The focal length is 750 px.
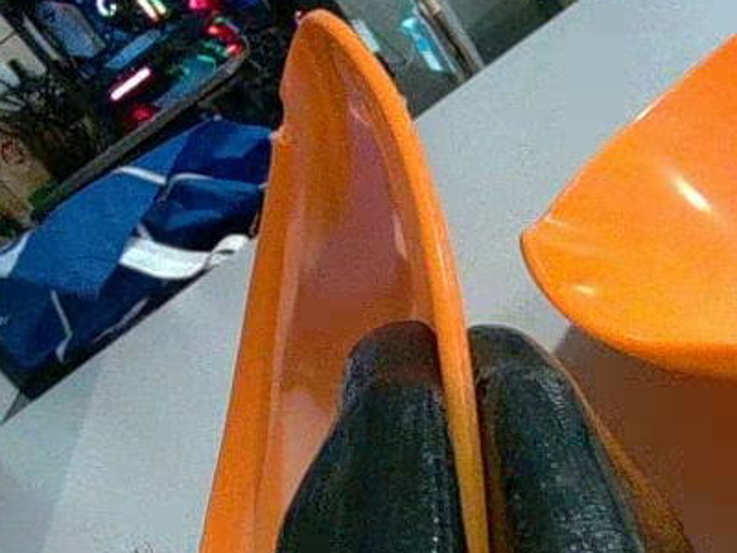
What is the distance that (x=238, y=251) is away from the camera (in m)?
0.711

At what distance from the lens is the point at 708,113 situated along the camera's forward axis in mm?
283

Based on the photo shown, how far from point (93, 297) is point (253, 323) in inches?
24.10

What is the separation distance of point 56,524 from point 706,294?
0.403 meters

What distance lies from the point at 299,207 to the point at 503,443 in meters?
0.138

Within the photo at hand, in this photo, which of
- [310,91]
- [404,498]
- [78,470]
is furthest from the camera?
[78,470]

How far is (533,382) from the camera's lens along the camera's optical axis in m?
0.071

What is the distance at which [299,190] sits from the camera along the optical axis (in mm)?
196

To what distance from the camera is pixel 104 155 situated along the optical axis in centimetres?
104.0

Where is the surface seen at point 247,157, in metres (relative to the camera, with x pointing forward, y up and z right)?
(0.861, 0.137, -0.139)

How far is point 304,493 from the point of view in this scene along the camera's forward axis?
0.065m

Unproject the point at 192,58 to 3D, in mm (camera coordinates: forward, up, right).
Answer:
(1195, 348, -280)

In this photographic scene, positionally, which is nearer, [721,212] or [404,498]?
[404,498]

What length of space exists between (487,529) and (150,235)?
30.91 inches

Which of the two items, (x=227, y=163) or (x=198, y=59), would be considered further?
(x=198, y=59)

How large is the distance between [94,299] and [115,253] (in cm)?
5.3

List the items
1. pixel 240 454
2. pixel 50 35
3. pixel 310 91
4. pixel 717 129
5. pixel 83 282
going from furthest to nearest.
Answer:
pixel 50 35, pixel 83 282, pixel 717 129, pixel 240 454, pixel 310 91

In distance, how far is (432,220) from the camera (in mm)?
84

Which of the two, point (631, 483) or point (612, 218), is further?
point (612, 218)

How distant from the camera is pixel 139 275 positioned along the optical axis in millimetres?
791

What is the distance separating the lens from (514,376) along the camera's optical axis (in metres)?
0.072

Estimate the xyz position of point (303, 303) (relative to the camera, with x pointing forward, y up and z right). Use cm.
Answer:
(19.7, -0.7, -1.7)

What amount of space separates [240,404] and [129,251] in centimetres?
59.9
